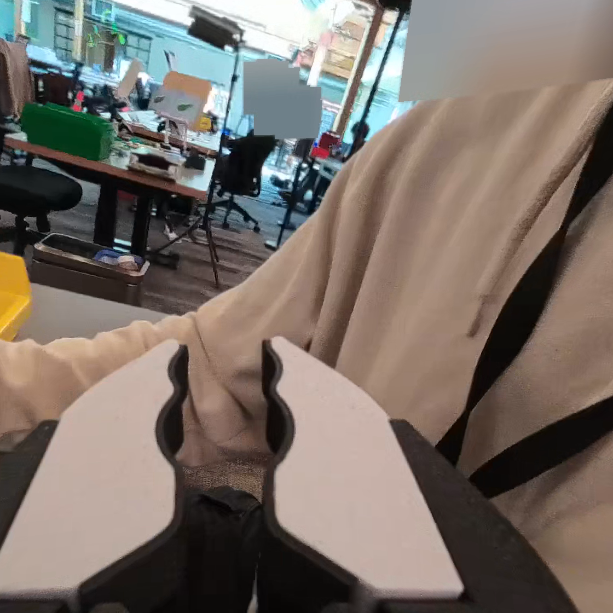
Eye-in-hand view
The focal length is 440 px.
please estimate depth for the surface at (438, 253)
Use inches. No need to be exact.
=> 12 in
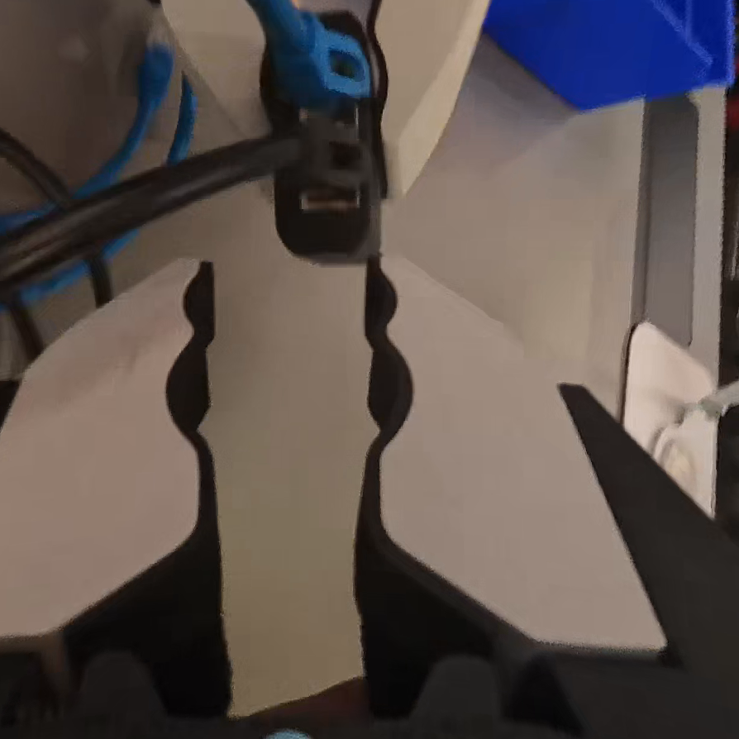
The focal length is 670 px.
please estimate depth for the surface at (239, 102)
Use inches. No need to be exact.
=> 6 in
